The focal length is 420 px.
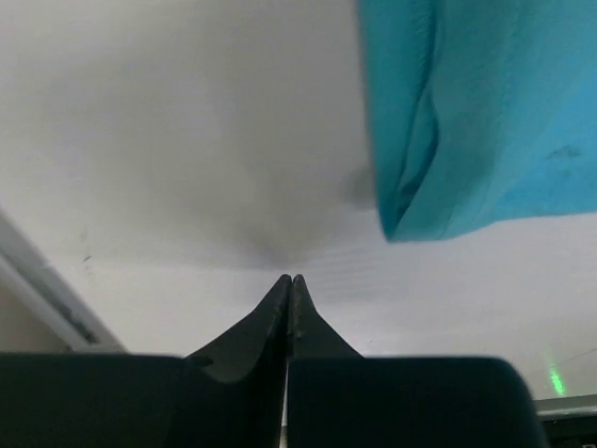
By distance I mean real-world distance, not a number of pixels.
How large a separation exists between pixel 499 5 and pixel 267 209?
0.08 meters

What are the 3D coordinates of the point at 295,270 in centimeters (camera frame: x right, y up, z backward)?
(-0.1, -1.7, -15.4)

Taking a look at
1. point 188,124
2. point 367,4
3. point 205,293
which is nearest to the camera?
point 367,4

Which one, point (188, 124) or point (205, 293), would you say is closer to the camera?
point (188, 124)

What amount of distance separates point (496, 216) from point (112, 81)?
116mm

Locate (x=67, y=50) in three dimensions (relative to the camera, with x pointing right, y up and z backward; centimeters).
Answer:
(-5.5, 4.1, -10.1)

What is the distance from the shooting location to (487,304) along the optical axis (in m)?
0.17

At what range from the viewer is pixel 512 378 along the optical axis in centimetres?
3.3

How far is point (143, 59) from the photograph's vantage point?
103 mm

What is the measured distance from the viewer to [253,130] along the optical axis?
11.5 centimetres

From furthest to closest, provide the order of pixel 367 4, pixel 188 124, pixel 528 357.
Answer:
pixel 528 357 → pixel 188 124 → pixel 367 4

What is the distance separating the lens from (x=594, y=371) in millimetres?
205

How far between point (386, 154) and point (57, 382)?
0.10 m

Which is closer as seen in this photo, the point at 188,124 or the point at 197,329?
the point at 188,124

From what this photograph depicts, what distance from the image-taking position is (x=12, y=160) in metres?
0.12

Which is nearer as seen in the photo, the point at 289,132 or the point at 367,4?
the point at 367,4

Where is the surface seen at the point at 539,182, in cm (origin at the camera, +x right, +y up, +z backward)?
(7.2, 1.2, -12.2)

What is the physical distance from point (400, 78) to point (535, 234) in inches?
3.08

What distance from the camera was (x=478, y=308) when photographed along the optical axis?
0.556ft

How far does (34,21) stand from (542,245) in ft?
0.54

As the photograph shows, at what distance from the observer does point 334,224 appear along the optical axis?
0.14 m

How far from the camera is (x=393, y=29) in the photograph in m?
0.10
